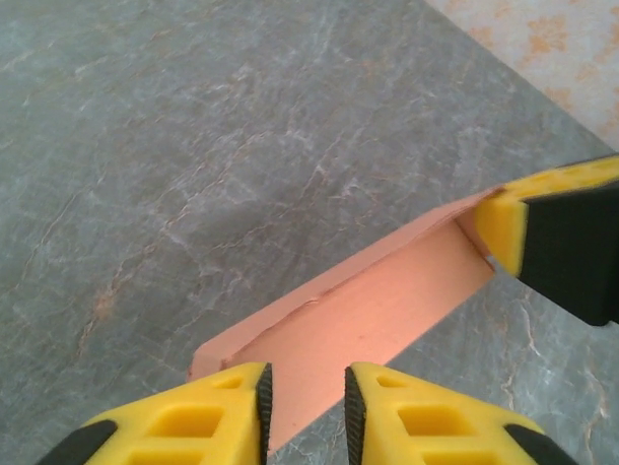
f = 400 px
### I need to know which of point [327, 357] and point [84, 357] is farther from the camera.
Point [84, 357] is more distant.

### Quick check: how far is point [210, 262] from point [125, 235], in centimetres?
About 6.0 cm apart.

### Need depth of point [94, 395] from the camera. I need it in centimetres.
Somewhere near 21.4 cm.

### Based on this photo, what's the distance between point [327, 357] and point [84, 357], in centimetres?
The distance is about 15.1 cm.

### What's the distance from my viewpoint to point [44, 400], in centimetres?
Estimated at 20.7 cm.

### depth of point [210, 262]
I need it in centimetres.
27.3 cm from the camera.

